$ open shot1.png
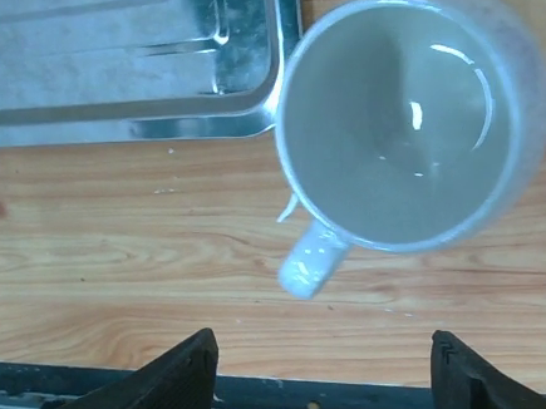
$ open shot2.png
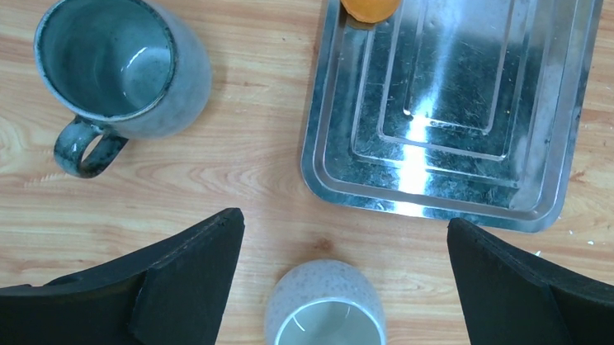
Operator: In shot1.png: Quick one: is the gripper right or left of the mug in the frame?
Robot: left
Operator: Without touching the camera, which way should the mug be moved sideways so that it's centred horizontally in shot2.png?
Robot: right
